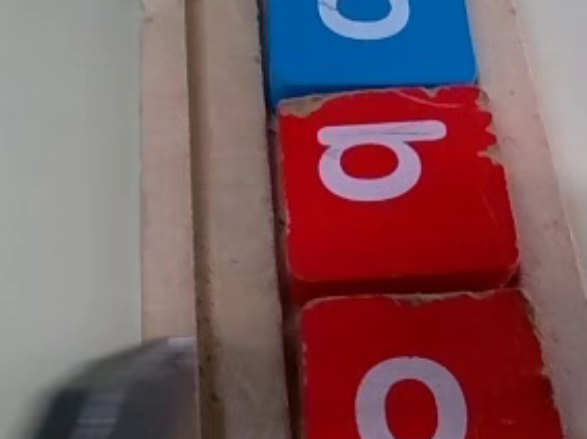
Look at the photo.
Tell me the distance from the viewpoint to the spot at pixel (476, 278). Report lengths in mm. 102mm.
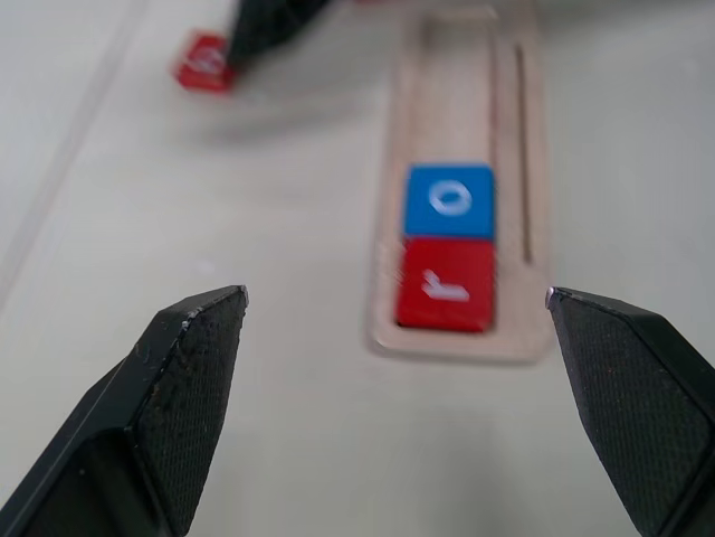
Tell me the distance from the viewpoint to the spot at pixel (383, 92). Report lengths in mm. 193mm.
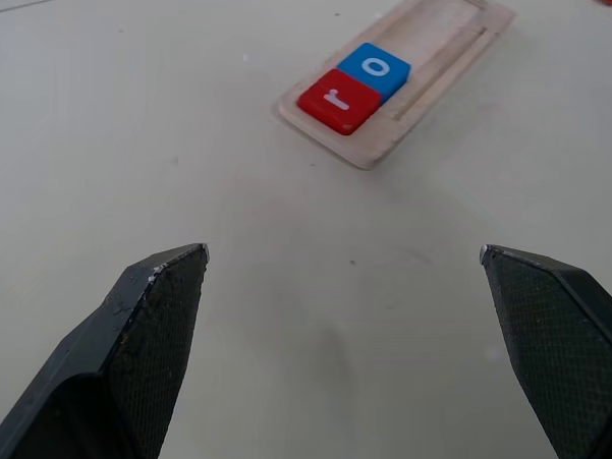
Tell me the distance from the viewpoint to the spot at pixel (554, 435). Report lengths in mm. 72mm.
